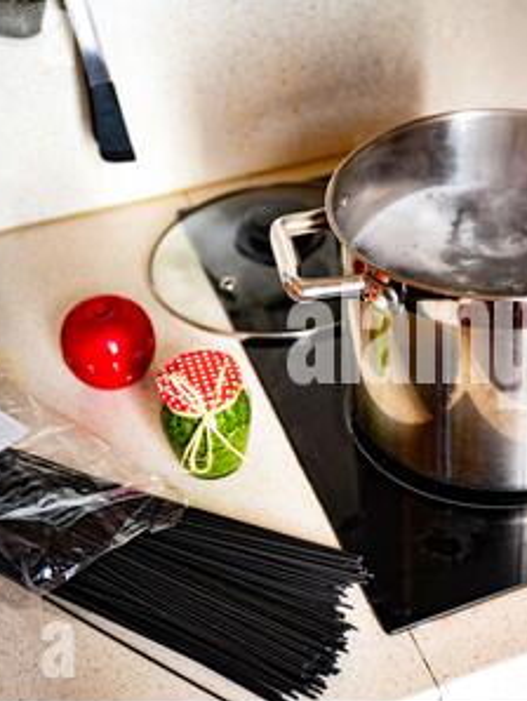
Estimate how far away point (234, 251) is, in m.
0.975
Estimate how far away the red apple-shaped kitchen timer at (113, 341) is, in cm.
82.9
